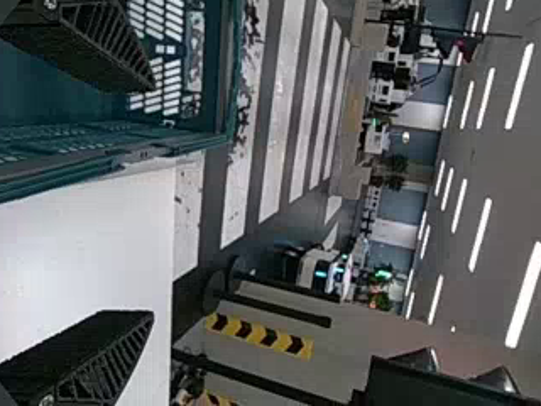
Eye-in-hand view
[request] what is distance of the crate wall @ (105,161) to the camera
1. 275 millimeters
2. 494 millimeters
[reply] 1
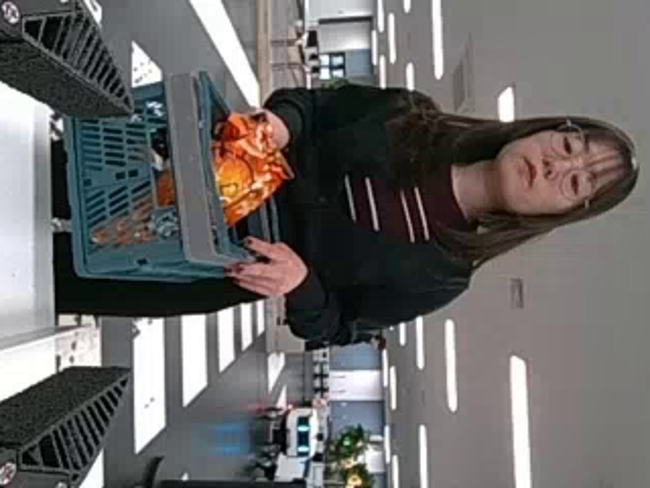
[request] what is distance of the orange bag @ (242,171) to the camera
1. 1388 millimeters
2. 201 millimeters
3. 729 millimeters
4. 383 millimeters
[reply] 3
